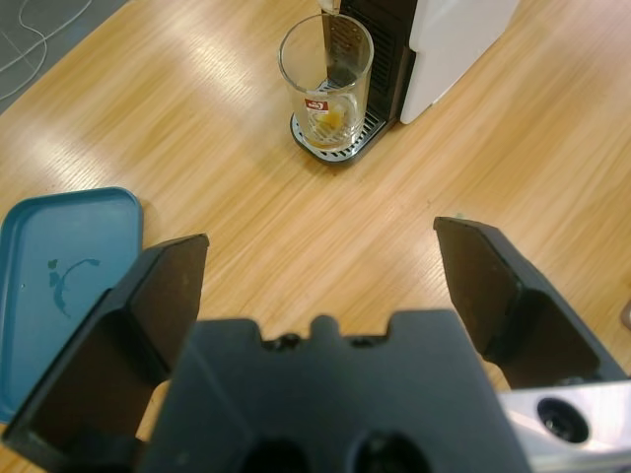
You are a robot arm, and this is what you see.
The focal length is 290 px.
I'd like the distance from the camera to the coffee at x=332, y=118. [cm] 24.5 cm.
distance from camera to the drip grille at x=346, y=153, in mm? 294 mm.
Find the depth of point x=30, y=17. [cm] 141.3 cm.
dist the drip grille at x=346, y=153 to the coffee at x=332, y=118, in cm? 5.2 cm.
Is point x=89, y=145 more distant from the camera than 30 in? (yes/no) No.
